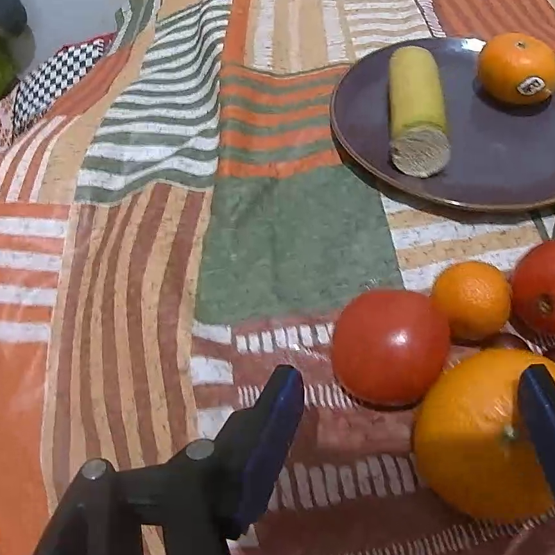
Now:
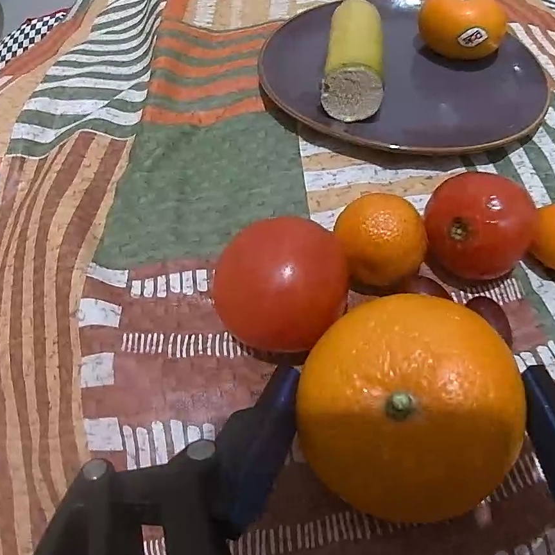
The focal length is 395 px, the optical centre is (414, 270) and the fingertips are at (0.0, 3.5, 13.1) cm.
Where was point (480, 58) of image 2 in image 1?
[536, 103]
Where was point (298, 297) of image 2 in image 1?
[411, 359]
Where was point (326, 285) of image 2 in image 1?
[433, 347]
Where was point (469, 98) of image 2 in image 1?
[531, 150]
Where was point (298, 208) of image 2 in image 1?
[390, 267]
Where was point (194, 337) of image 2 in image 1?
[306, 389]
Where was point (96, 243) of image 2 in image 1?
[193, 299]
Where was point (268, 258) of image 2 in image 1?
[384, 327]
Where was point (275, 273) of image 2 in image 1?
[391, 340]
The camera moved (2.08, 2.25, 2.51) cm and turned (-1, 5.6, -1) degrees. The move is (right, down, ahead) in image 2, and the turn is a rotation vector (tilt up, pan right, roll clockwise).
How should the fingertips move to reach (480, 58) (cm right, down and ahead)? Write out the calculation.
In image 1: (536, 103)
Lens distortion: too large to triangulate
Depth by eye ≈ 26.0 cm
Right of the camera ≈ 4.9 cm
Down from the camera ≈ -15.7 cm
Offset = (right, down, depth) - fingertips = (4.9, -15.7, 26.0) - (0.0, 3.5, 13.1) = (4.9, -19.2, 12.9) cm
Would closing now pinch that exact spot? no
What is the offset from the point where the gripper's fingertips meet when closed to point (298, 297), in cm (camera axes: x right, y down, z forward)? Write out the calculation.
In image 1: (411, 359)
Lens distortion: small
Corrected for the turn = (411, 359) rotated by (1, -5.6, 1) degrees = (371, 352)
Parallax in x = 371 - 298 = 73 px
Pixels from centre = 371 - 414 = -43 px
Depth = (focal length · move right - pixels from centre · move ahead) / parallax = (395 · 2.08 - (-43) · 2.51) / 73 = (821.6 - (-107.93)) / 73 = 929.53 / 73 = 12.7 cm
Right of the camera ≈ -3.9 cm
Down from the camera ≈ 0.9 cm
Offset = (right, down, depth) - fingertips = (-3.9, 0.9, 12.7) - (0.0, 3.5, 13.1) = (-3.9, -2.6, -0.4) cm
Would closing now pinch that exact spot? no
